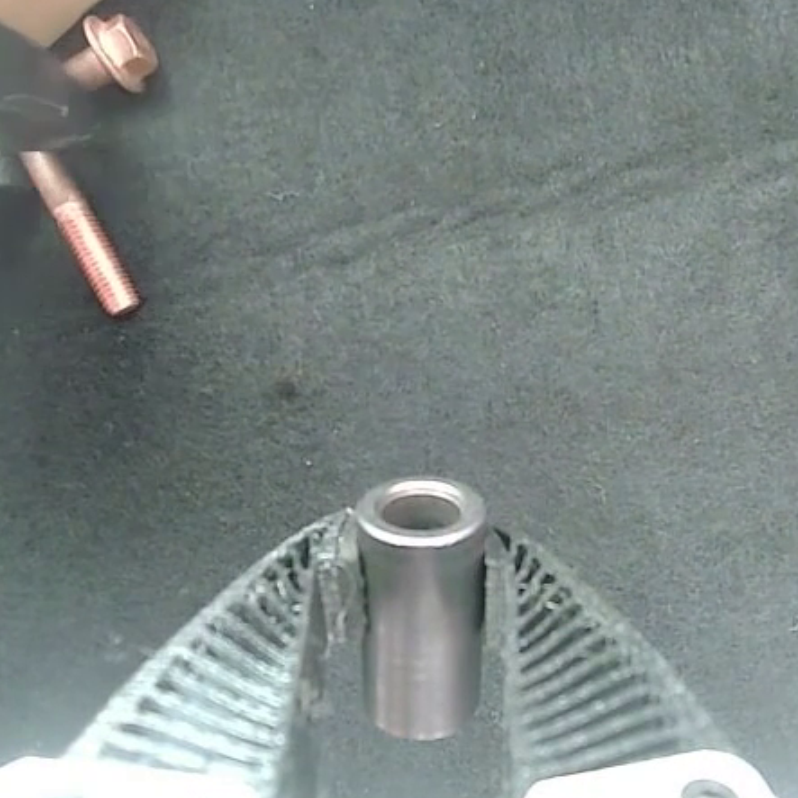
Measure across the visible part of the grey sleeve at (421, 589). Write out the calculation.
Physical size: about 4.1 cm
Endpoints: (421, 478), (421, 739)
Size in the image = 739 - 478 = 261 px
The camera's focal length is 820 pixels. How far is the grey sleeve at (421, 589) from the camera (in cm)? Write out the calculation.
Distance = focal length * physical size / size in the image = 820 * 4.1 / 261 = 12.9 cm
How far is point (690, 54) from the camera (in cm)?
20.8
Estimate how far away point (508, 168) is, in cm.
21.4
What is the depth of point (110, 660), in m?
0.223
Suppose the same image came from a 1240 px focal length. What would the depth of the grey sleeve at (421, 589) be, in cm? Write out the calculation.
Distance = focal length * physical size / size in the image = 1240 * 4.1 / 261 = 19.5 cm
